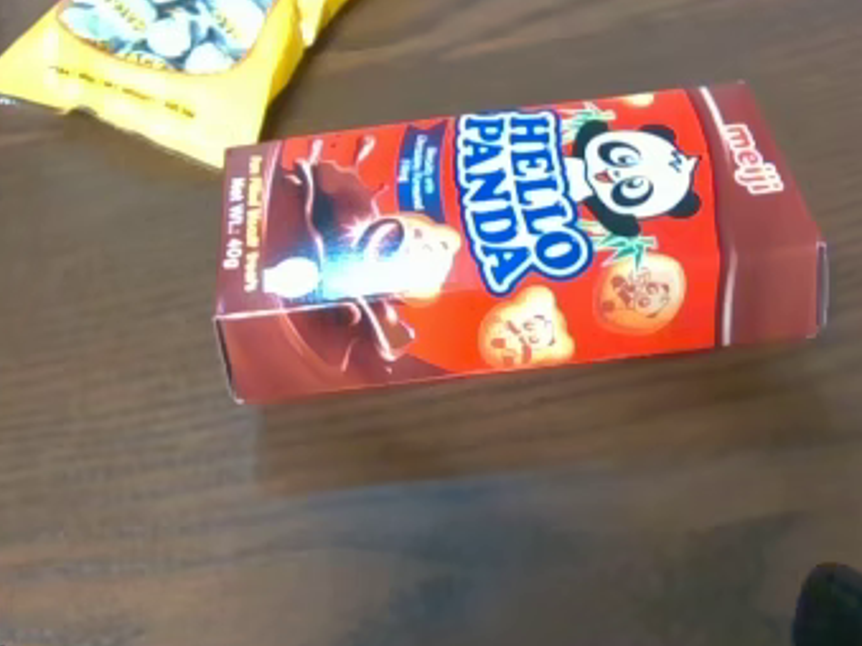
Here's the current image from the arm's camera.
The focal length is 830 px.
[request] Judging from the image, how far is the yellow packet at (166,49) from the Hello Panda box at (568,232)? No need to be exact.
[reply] 6 in.
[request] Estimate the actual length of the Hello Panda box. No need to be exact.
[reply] 5 in.
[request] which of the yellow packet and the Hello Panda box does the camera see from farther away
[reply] The yellow packet.
